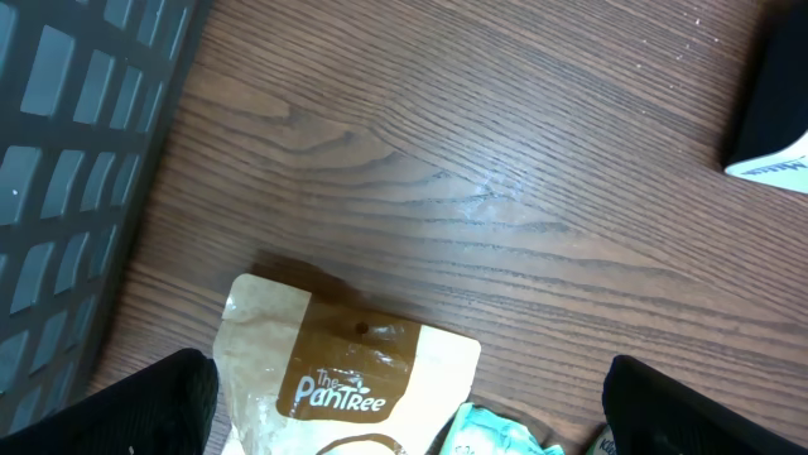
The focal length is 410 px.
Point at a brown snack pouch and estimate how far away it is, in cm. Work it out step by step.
Location: (346, 378)
Edge pixels: (213, 354), (446, 421)
Size in the image = sqrt((446 - 213)^2 + (421 - 354)^2) = 242 px
Physical size: about 14.3 cm
Distance = focal length * physical size / size in the image = 410 * 14.3 / 242 = 24.2 cm
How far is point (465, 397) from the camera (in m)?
0.256
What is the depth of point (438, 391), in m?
0.249
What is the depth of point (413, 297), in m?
0.259
